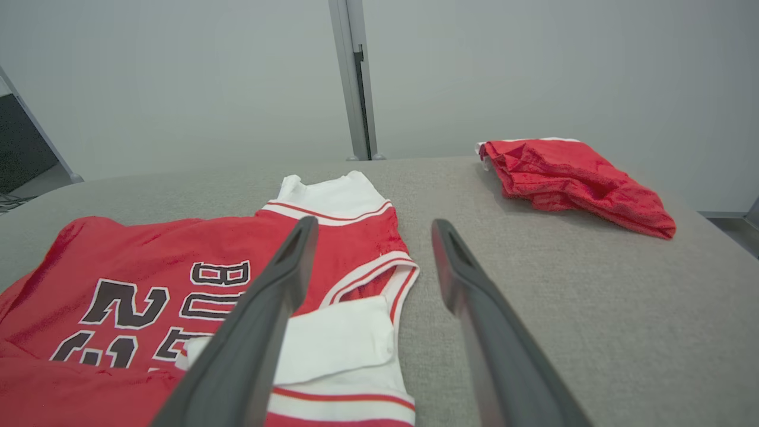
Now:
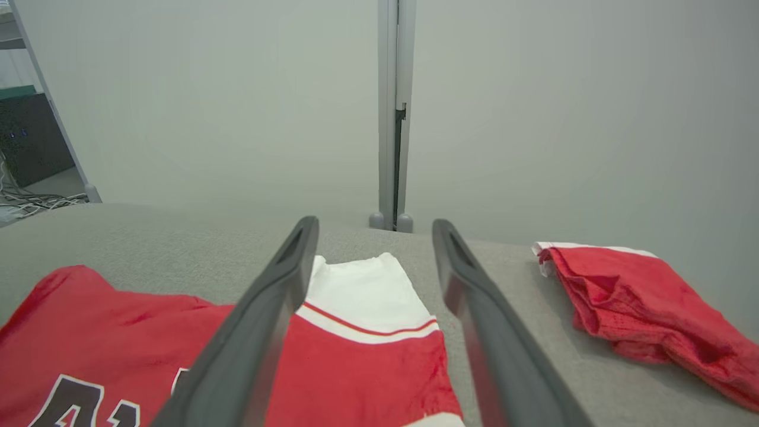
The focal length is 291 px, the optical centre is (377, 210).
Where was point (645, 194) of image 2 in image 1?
[590, 102]
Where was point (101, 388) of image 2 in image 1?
[133, 285]
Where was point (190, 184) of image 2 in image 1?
[171, 157]
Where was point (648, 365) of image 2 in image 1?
[559, 213]
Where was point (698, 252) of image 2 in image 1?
[645, 150]
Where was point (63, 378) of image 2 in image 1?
[102, 281]
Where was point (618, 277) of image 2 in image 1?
[524, 145]
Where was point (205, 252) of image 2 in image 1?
[198, 194]
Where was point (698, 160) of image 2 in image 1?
[634, 62]
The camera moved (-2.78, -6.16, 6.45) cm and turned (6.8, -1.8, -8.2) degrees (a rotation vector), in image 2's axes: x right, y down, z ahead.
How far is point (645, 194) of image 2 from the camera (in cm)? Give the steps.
Same point in image 1: (590, 102)
Lens distortion: too large to triangulate
Depth: about 58.1 cm
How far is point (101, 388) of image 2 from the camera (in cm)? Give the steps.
Same point in image 1: (133, 285)
Lens distortion: too large to triangulate
Depth: about 19.9 cm
